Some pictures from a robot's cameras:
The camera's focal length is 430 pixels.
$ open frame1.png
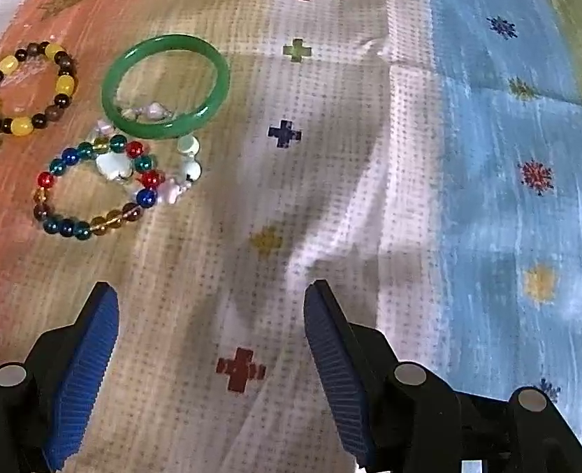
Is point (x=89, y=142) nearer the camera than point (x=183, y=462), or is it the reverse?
Point (x=183, y=462).
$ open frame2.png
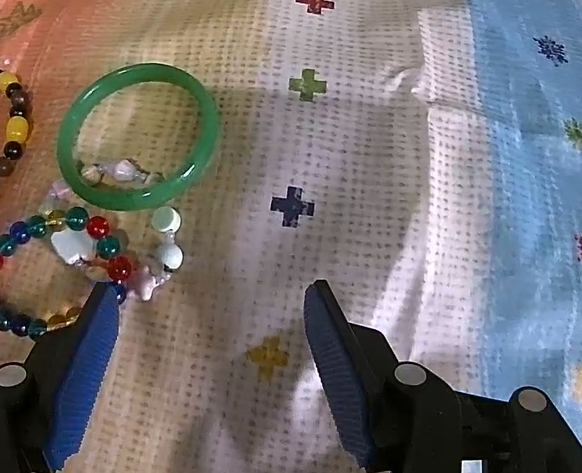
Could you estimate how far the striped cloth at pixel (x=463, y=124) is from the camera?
Around 17.7 centimetres.
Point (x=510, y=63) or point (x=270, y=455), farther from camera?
Point (x=510, y=63).
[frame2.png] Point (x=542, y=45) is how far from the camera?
Around 19.8 centimetres.
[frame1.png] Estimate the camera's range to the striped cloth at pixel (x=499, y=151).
Around 21.3 centimetres.
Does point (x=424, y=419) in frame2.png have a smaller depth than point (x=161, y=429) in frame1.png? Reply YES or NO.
YES.
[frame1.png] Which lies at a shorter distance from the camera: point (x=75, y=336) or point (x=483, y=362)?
Point (x=75, y=336).
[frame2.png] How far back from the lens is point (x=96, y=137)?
Around 17.7 centimetres.
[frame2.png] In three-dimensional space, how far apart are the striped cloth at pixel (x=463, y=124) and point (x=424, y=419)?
Around 14.5 centimetres.
